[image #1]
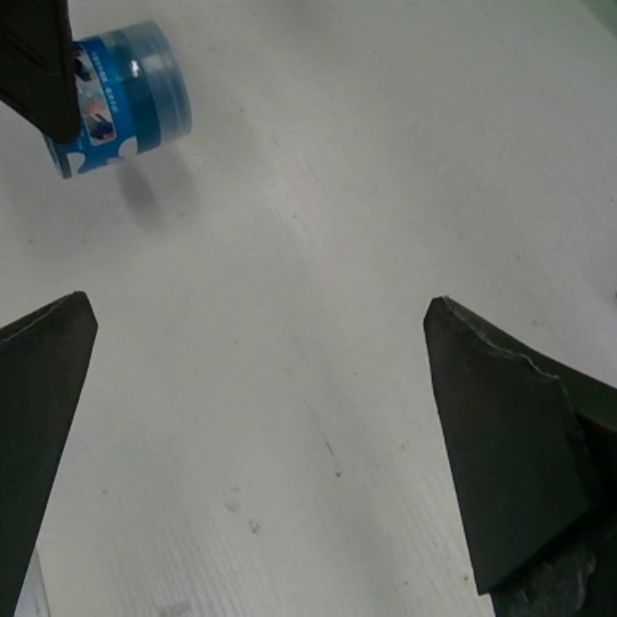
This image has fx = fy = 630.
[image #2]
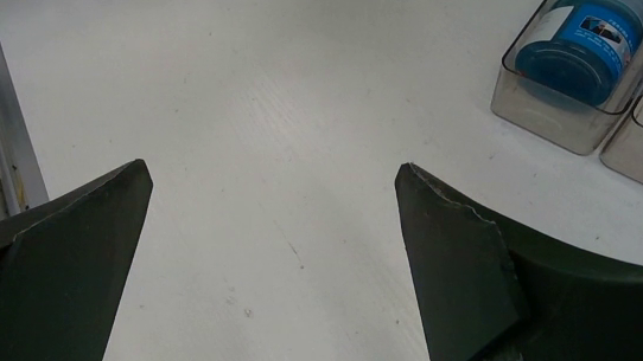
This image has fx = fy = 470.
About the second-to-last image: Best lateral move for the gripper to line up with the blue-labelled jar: left.
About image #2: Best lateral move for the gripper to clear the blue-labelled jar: left.
